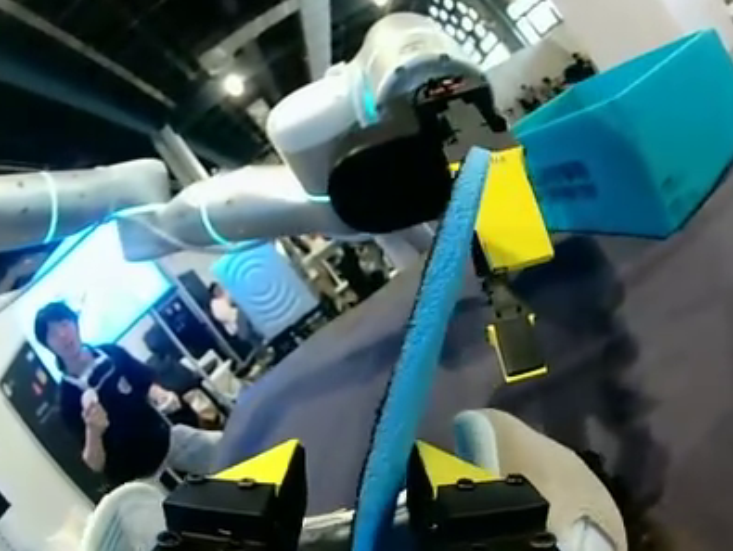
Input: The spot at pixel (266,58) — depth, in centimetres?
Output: 603.0
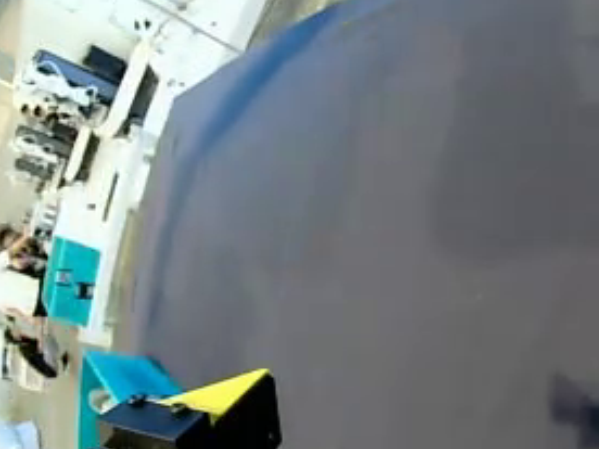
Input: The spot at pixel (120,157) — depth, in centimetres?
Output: 178.8
